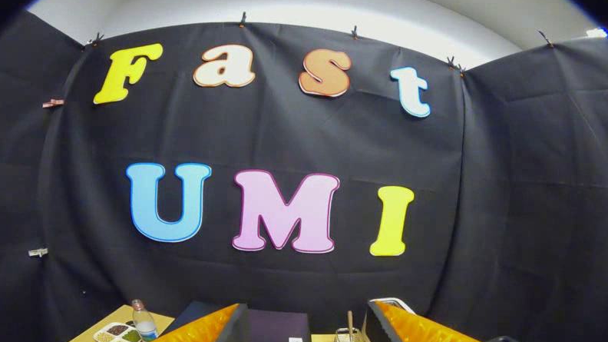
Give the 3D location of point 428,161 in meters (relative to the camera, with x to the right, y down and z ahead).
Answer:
(0.508, -0.059, 0.924)

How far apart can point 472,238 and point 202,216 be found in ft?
3.64

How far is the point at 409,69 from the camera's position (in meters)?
0.96

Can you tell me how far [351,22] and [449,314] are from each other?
1.65m

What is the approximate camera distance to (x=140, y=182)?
0.78 meters

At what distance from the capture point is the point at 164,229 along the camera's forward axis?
0.78 m

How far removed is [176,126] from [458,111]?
1205 millimetres

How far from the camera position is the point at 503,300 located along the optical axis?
634 mm

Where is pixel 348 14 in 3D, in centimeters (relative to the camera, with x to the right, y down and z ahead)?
(21.6, -91.6, 98.6)

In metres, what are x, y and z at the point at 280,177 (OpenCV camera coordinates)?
(-0.080, 0.023, 0.841)

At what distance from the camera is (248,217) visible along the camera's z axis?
81.7cm

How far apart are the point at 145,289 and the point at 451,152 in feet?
4.78

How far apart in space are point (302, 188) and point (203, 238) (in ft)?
1.33

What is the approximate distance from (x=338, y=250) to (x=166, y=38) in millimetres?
1279

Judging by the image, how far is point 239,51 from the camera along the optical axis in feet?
2.83

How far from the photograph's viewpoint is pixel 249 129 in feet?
2.77

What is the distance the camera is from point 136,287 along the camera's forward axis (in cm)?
72.8

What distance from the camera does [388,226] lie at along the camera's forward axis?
2.854ft
